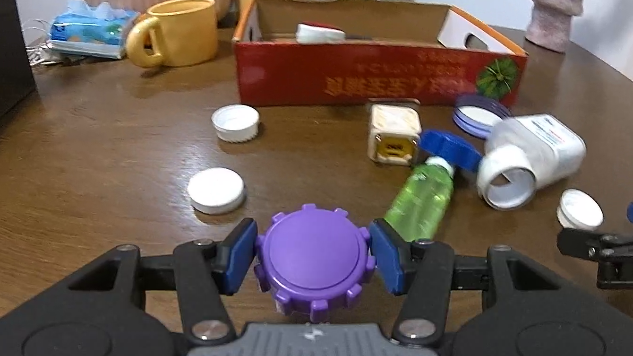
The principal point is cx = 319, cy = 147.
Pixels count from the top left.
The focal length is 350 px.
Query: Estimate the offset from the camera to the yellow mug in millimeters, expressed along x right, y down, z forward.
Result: -174, -144, 419
